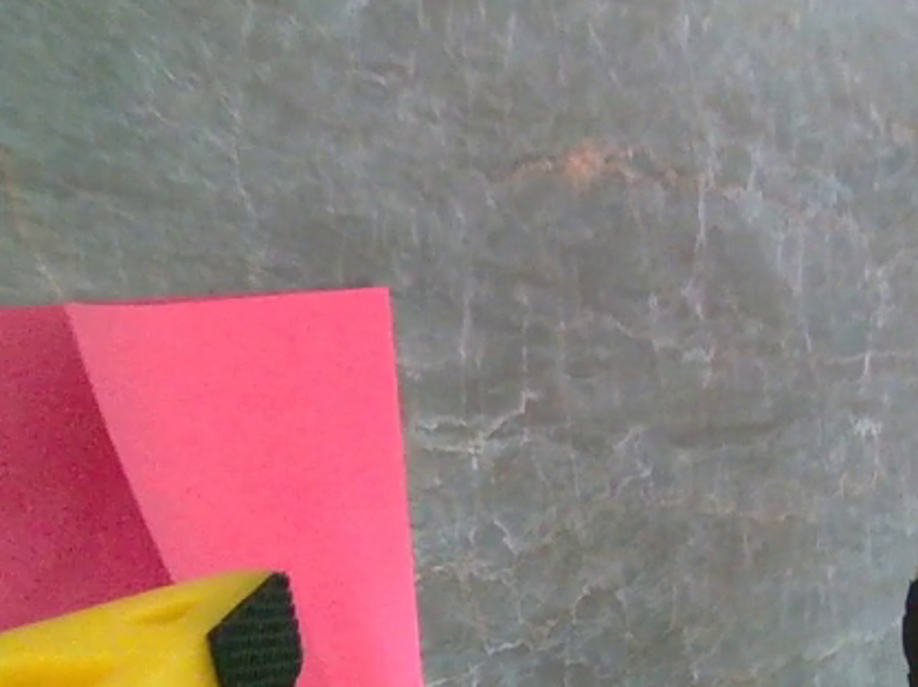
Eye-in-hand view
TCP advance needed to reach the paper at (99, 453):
6 cm.
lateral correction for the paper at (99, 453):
Left.
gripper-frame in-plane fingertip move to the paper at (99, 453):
9 cm left and 2 cm down.
